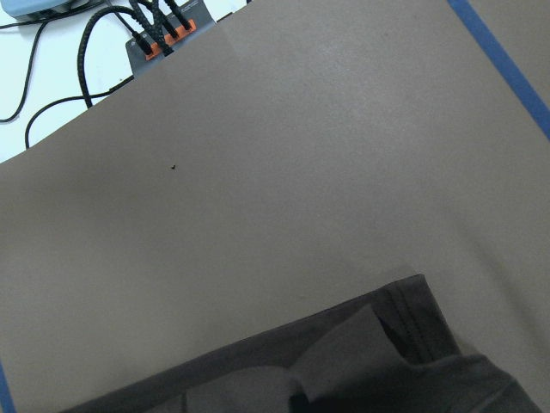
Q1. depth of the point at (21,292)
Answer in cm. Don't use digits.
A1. twenty-nine centimetres

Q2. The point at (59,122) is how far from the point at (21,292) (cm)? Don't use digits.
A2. twenty-one centimetres

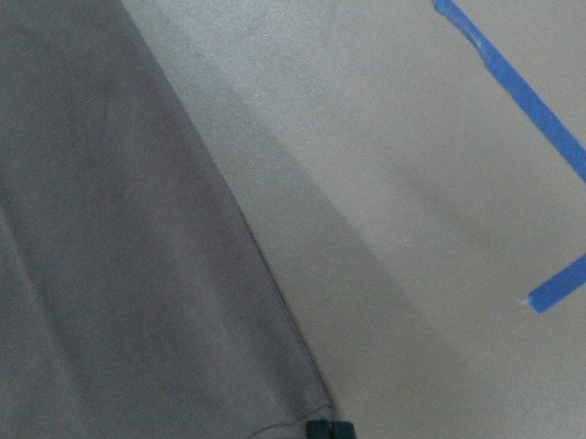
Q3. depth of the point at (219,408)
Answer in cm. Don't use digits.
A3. twenty centimetres

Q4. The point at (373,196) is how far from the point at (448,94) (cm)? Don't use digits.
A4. six centimetres

